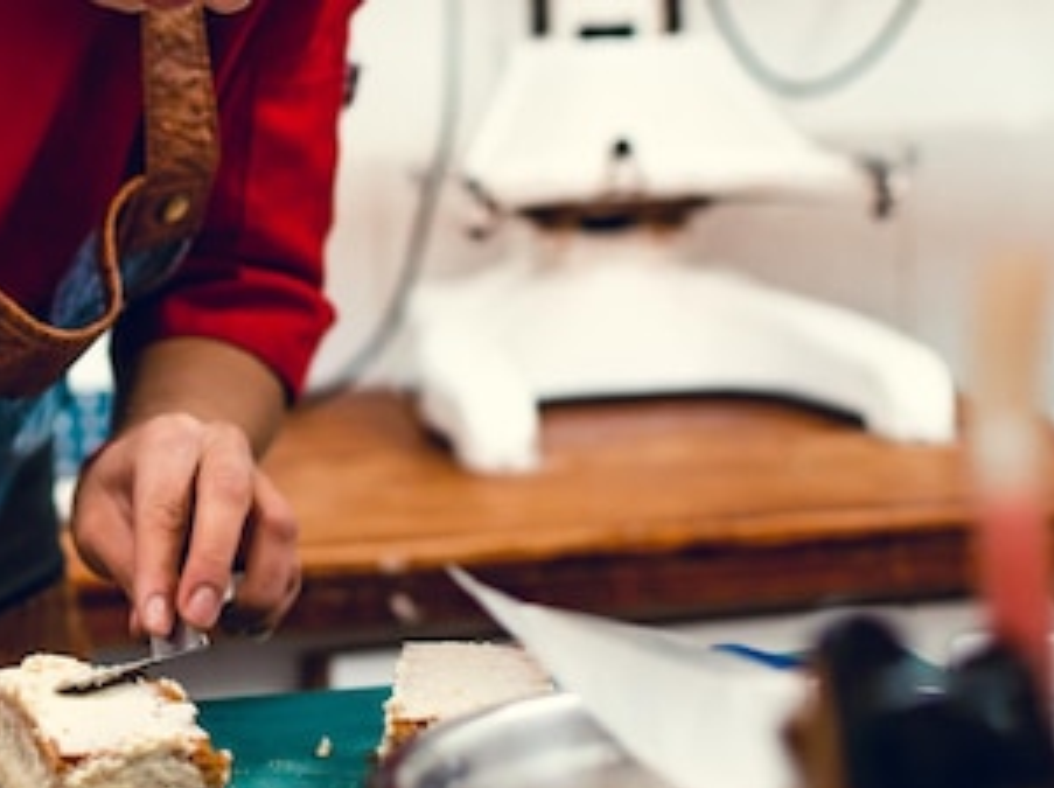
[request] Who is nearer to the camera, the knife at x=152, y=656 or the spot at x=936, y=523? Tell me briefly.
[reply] The knife at x=152, y=656 is the nearer one.
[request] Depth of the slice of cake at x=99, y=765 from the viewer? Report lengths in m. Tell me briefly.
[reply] 1.97 meters from the camera.
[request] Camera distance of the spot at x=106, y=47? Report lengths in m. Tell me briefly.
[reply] Maybe 2.36 meters.
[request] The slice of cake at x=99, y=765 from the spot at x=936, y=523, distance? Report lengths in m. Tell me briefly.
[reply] I'd say 1.17 meters.
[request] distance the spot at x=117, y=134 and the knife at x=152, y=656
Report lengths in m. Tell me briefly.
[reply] 0.36 meters or so.
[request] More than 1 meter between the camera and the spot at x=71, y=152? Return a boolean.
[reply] true
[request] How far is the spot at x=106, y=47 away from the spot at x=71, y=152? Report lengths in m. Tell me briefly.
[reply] The distance is about 0.06 meters.
